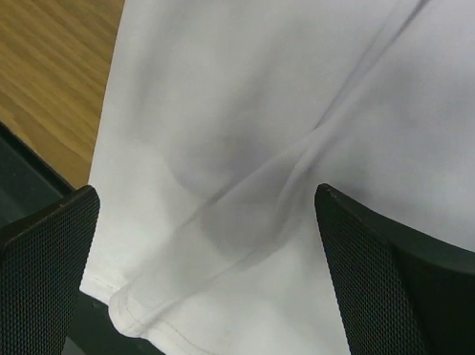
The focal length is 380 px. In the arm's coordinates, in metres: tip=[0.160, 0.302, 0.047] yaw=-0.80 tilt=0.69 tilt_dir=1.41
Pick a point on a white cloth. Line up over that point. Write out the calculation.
White cloth: at (300, 51)
Spot straight below the gripper: (236, 165)
Gap right in the image ≈ 0.028 m
Gap up in the image ≈ 0.053 m
Image right, in the arm's axes = (cos(yaw), sin(yaw)) = (cos(-0.80), sin(-0.80)) = (0.697, -0.717)
Image up, in the arm's axes = (-sin(yaw), cos(yaw)) = (0.717, 0.697)
Move = gap right · image right + gap up · image up = 0.028 · (0.697, -0.717) + 0.053 · (0.717, 0.697) = (0.058, 0.017) m
Target = tip + move = (0.160, 0.302) + (0.058, 0.017) = (0.218, 0.319) m
Length of the move = √(0.058² + 0.017²) = 0.060 m
Lined up already (within 0.02 m)? 0.060 ≥ 0.02, so no
